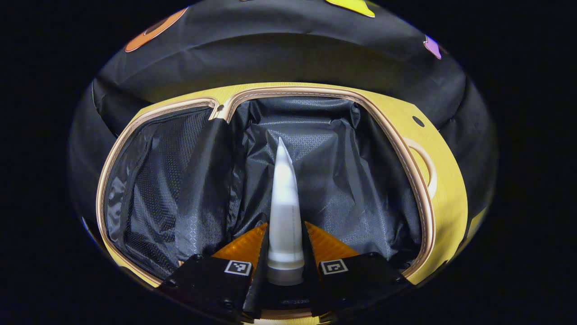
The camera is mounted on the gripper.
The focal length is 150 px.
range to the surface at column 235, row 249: 0.086 metres.
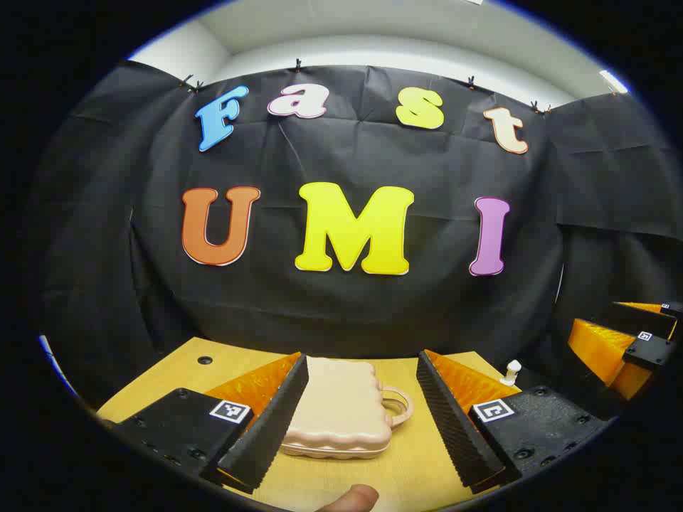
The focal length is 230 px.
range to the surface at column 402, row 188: 0.643 metres.
